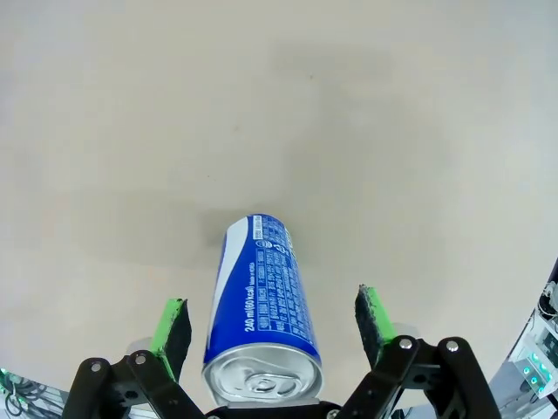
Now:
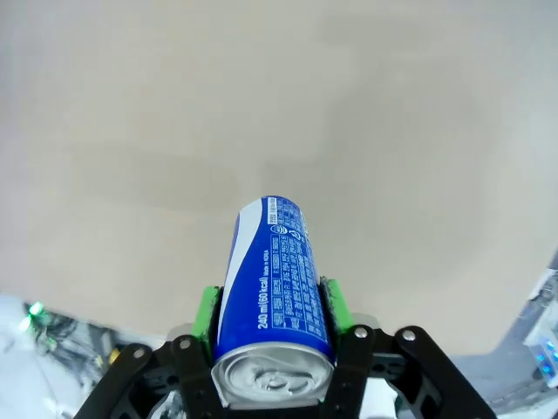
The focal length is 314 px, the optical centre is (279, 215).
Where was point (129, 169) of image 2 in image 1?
[80, 235]
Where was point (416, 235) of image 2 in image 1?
[404, 289]
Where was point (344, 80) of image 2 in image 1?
[320, 126]
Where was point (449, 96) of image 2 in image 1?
[437, 136]
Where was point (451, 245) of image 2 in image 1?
[441, 294]
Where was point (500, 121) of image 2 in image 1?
[491, 158]
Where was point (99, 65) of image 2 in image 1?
[42, 115]
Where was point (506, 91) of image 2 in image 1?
[497, 124]
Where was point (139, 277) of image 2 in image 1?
[102, 348]
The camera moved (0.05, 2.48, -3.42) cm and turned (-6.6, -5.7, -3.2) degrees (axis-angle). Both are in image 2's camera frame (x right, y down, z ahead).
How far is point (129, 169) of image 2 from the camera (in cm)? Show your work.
In image 1: (80, 235)
Lens distortion: too large to triangulate
Depth by eye ≈ 27.8 cm
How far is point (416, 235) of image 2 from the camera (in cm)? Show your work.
In image 1: (404, 289)
Lens distortion: too large to triangulate
Depth by eye ≈ 29.8 cm
